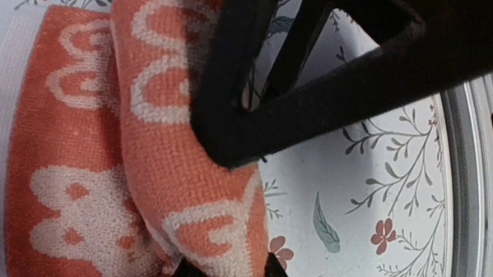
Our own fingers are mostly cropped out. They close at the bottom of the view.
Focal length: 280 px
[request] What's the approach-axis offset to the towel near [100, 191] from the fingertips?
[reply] approximately 13 millimetres
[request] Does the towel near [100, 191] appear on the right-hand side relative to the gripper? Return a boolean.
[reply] false
